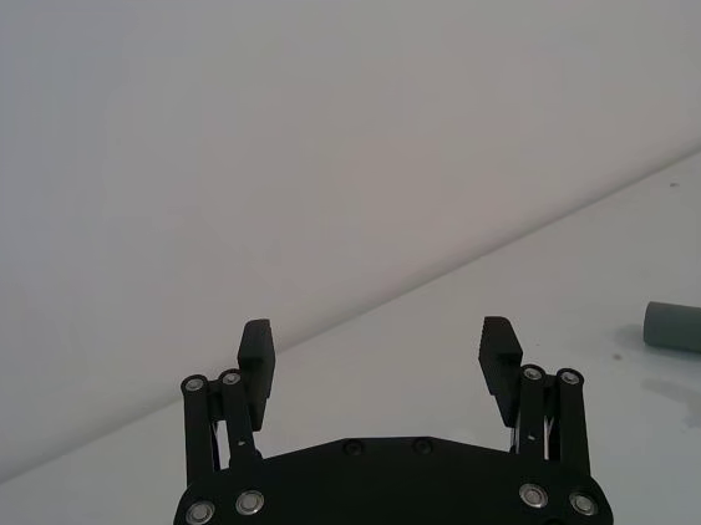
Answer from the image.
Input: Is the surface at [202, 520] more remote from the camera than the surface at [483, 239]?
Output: No.
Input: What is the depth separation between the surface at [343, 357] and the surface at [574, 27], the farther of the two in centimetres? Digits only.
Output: 10.9
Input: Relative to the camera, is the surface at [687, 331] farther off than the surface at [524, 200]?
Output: No.
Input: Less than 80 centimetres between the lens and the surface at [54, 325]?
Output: Yes.
